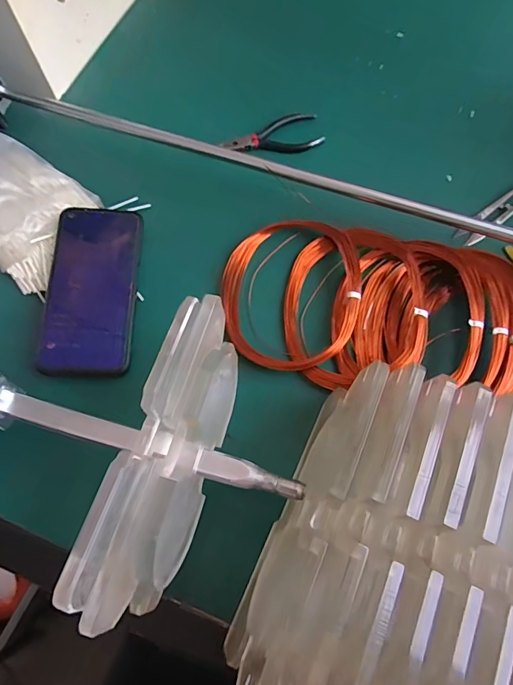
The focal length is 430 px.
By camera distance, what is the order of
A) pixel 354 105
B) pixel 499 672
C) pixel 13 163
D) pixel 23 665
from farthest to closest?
pixel 23 665
pixel 354 105
pixel 13 163
pixel 499 672

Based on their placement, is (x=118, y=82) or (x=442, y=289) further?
(x=118, y=82)

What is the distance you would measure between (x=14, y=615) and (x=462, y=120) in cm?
100.5

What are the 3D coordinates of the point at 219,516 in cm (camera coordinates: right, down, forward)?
(-3.2, 14.9, 37.2)

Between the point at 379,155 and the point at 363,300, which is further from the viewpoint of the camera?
the point at 379,155

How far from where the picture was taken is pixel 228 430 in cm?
34.9

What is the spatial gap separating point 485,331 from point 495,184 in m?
0.183

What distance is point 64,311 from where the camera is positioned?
0.376 meters

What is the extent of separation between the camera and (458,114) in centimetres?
48.4

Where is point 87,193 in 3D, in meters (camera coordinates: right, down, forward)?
(-0.172, -0.152, 0.442)

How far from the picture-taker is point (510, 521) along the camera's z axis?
23.6 centimetres

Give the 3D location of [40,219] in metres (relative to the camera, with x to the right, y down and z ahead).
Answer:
(-0.208, -0.118, 0.416)

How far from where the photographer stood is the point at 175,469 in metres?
0.268

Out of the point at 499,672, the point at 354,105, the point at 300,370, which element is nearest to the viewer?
the point at 499,672

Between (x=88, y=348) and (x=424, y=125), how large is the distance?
0.426 m

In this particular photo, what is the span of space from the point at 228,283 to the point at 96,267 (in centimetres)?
12.1

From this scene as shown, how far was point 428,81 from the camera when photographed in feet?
1.655

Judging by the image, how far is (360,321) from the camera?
0.384 meters

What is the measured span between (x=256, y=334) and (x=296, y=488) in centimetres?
15.0

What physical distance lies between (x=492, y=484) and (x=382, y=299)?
0.637ft

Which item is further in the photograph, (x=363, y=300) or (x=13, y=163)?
(x=13, y=163)

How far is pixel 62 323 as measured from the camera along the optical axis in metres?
0.373

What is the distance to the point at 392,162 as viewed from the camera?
1.532ft
